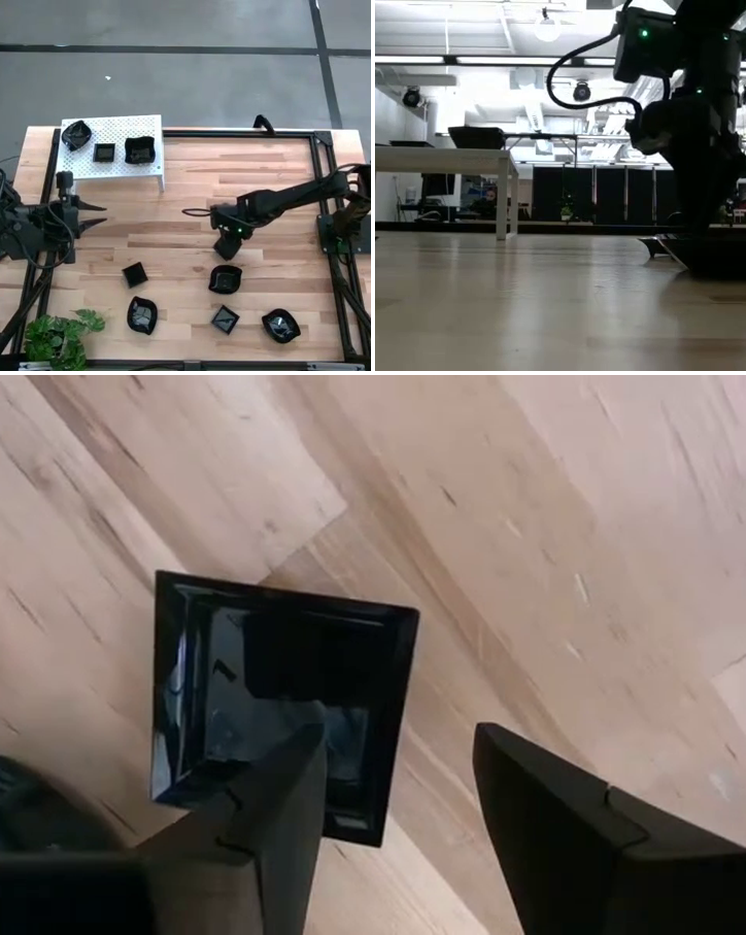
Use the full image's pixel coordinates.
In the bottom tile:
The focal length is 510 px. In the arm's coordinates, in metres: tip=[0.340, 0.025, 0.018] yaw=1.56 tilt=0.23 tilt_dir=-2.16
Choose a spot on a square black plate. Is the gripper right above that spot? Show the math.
Square black plate: at (280, 705)
Where the gripper would land: (418, 700)
Gap right in the image ≈ -0.034 m
Gap up in the image ≈ 0.000 m
Image right, in the arm's axes = (cos(yaw), sin(yaw)) = (cos(1.56), sin(1.56)) = (0.011, 1.000)
Image up, in the arm's axes = (-sin(yaw), cos(yaw)) = (-1.000, 0.011)
Move = gap right × image right + gap up × image up = -0.034 × (0.011, 1.000) + 0.000 × (-1.000, 0.011) = (0.000, -0.034) m
Goal = tip + move = (0.340, 0.025) + (0.000, -0.034) = (0.340, -0.009) m
Distance to move = √(0.000² + (-0.034)²) = 0.034 m
Lined up (within 0.02 m)? 0.034 ≥ 0.02, so no
